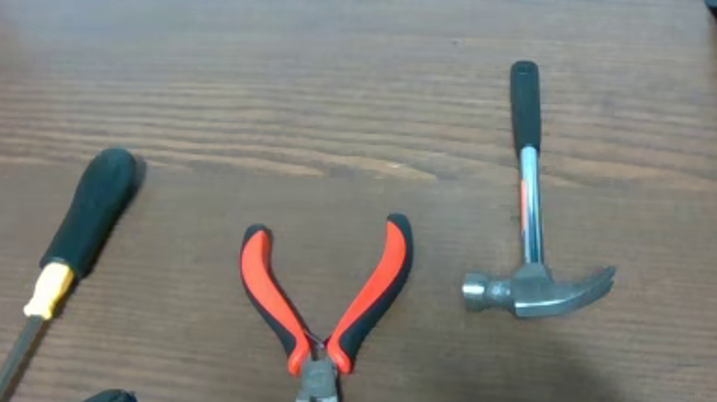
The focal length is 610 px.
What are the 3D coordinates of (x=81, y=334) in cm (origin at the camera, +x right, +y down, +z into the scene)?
(-11.9, 5.8, 27.8)

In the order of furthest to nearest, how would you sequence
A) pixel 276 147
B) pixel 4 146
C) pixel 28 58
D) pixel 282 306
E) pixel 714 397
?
pixel 28 58, pixel 4 146, pixel 276 147, pixel 282 306, pixel 714 397

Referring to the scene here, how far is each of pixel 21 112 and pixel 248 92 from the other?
140mm

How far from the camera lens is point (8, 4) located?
515 millimetres

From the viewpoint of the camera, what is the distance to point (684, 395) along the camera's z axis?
8.56 inches

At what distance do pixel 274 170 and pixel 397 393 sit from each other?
150mm

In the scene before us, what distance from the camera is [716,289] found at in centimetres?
24.8

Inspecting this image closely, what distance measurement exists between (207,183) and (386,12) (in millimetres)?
196

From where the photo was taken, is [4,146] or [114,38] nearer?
[4,146]

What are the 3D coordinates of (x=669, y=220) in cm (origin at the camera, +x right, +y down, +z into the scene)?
(15.2, 0.9, 27.9)

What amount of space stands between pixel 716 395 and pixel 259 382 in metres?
0.180

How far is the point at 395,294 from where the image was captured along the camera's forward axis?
0.877 feet

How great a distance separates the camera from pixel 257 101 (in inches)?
15.18

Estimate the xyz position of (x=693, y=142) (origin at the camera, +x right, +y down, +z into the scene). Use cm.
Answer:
(18.5, -3.3, 31.4)

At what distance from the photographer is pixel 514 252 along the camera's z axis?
0.912 feet

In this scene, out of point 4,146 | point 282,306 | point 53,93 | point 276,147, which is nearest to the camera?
point 282,306

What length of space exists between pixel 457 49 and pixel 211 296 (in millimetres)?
230

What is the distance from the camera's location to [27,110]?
40.6cm

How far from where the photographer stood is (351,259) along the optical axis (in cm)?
28.8

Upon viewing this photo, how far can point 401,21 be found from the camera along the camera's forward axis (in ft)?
1.429

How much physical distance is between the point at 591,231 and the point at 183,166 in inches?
8.72

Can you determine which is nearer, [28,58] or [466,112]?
[466,112]
